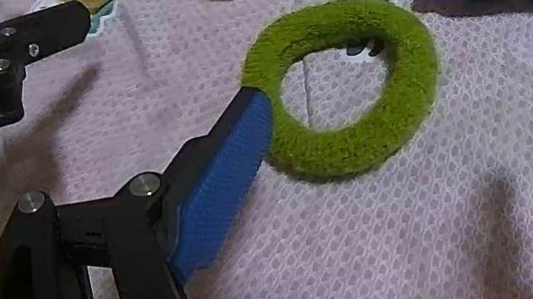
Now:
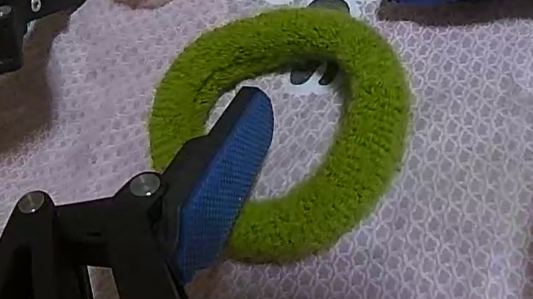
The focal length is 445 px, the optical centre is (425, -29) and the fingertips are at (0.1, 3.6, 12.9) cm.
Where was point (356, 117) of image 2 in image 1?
[402, 70]
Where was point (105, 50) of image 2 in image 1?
[187, 31]
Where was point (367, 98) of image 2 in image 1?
[410, 57]
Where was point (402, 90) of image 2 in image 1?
[434, 53]
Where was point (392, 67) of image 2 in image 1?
[427, 38]
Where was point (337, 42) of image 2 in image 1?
[386, 21]
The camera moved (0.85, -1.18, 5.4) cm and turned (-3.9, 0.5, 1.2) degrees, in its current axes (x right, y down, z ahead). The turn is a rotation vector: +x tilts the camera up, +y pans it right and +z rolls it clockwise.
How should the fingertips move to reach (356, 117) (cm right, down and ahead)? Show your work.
Same point in image 1: (402, 70)
Lens distortion: small
Without the rotation = (402, 70) rotated by (3.9, -0.5, -1.2) degrees = (400, 39)
Shift in y = 39 - 117 = -78 px
Pixels from centre = 39 - (-29) = 68 px
Depth = (focal length × move down - pixels from centre × move ahead) / shift = (445 × (-1.18) - 68 × 5.4) / (-78) = (-525.1 - 367.2) / (-78) = -892.3 / (-78) = 11.4 cm
Right of the camera ≈ -1.9 cm
Down from the camera ≈ 3.9 cm
Offset = (right, down, depth) - fingertips = (-1.9, 3.9, 11.4) - (0.1, 3.6, 12.9) = (-2.0, 0.3, -1.5) cm
Would the fingertips close on that exact spot? yes
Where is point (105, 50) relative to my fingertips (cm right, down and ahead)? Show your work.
Same point in image 1: (187, 31)
Lens distortion: too large to triangulate
Depth ≈ 13.9 cm
Right of the camera ≈ -12.5 cm
Down from the camera ≈ 3.1 cm
Offset = (right, down, depth) - fingertips = (-12.5, 3.1, 13.9) - (0.1, 3.6, 12.9) = (-12.6, -0.5, 1.0) cm
Would the fingertips close on that exact spot? no
